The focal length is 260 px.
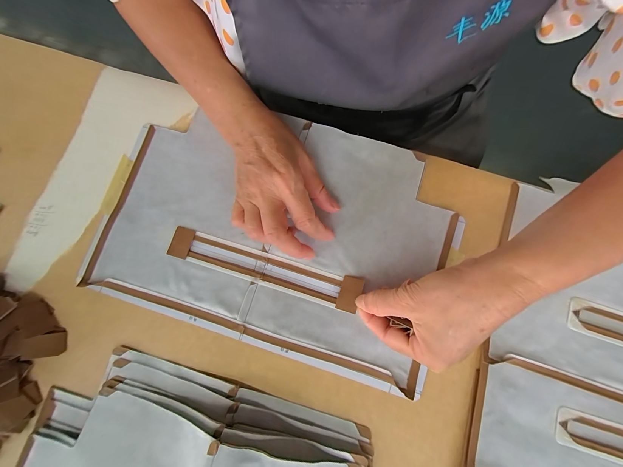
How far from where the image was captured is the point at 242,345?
26.5cm

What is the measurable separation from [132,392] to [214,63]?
1.067 ft

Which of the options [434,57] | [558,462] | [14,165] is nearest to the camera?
[434,57]

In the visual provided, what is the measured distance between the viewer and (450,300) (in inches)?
7.30

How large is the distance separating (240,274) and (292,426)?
153 mm

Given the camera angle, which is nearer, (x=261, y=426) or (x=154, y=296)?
(x=261, y=426)

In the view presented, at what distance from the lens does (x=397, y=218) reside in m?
0.282

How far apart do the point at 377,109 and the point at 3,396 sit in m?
0.449

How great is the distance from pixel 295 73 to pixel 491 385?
348 mm

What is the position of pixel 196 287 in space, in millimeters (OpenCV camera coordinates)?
(-119, 56, 271)

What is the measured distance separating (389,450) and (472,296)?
179mm

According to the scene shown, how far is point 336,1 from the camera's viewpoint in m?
0.168

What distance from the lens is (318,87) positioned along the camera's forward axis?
0.251 m

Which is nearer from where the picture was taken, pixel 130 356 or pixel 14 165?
pixel 130 356

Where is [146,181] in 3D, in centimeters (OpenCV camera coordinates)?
(-18.4, -5.8, 29.3)

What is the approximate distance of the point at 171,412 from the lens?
240 millimetres

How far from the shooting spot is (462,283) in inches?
7.26

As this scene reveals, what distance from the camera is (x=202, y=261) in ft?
0.910

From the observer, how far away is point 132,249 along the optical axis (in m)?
0.278

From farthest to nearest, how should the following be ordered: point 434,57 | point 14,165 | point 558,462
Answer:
point 14,165 → point 558,462 → point 434,57

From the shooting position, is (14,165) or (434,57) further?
(14,165)

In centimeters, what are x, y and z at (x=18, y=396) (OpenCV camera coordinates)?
(-27.7, 15.5, 24.8)

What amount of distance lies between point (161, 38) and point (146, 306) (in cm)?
27.3
